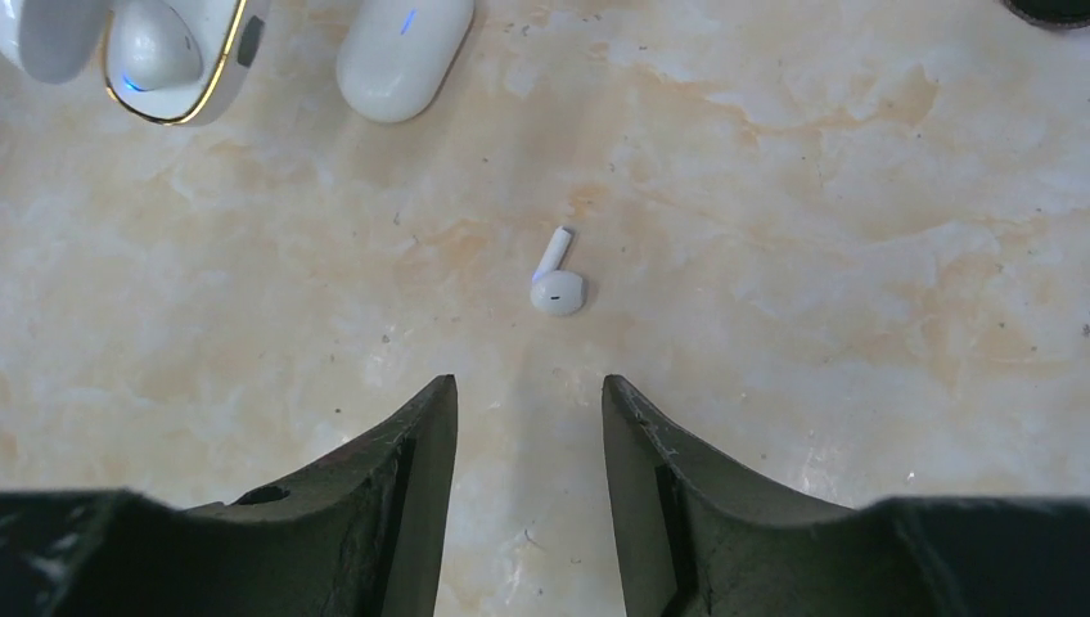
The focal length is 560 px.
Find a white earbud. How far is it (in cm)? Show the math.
Position in the image: (558, 286)
Edge pixels: (558, 228), (558, 315)
Apparent span = 315 - 228 = 87 px
Actual span: about 3.1 cm
Depth = focal length * actual span / apparent span = 560 * 3.1 / 87 = 20.0 cm
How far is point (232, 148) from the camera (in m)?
0.23
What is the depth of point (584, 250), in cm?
19.8
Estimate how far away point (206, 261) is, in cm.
22.8
